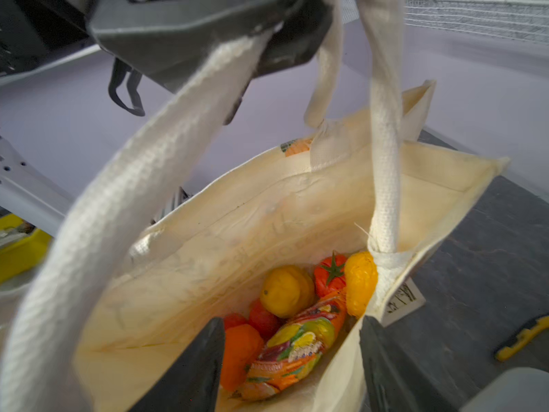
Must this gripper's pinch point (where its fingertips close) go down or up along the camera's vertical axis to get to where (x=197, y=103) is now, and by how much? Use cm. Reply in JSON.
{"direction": "up", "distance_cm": 7.4}

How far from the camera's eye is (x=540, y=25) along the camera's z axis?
22.4 cm

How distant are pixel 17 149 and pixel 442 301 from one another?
95.0 cm

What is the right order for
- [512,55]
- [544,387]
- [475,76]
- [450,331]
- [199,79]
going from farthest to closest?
1. [475,76]
2. [512,55]
3. [450,331]
4. [544,387]
5. [199,79]

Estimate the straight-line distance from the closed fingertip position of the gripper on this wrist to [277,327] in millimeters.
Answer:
263

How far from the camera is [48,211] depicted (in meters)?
0.358

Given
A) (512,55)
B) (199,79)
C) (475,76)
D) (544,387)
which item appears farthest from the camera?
(475,76)

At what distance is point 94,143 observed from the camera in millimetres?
631

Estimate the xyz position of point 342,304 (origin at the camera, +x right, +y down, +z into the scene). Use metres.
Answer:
(0.093, 0.122, 0.306)

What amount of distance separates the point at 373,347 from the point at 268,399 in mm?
226

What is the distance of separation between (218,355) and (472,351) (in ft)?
1.200

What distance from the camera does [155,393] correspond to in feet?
0.203

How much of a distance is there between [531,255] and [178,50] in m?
0.520

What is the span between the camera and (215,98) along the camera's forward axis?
0.217ft

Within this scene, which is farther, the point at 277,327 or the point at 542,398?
the point at 277,327

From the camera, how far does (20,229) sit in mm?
740

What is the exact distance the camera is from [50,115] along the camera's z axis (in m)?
0.572

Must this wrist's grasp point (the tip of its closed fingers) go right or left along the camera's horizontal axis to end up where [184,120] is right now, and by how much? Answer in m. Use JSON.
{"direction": "left", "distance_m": 0.031}

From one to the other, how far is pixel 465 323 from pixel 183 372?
1.303ft

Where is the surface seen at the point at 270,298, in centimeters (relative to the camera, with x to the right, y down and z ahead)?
(-0.4, 12.1, 33.1)

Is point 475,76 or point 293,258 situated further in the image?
point 475,76

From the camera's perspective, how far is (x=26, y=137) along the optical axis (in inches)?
23.26

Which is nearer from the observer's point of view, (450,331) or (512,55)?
(450,331)

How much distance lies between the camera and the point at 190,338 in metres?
0.330

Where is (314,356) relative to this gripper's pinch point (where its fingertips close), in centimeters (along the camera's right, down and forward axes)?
(3.7, 10.2, 15.2)

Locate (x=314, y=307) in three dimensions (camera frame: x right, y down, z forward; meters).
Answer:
(0.056, 0.128, 0.314)

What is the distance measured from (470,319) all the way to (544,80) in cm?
38.9
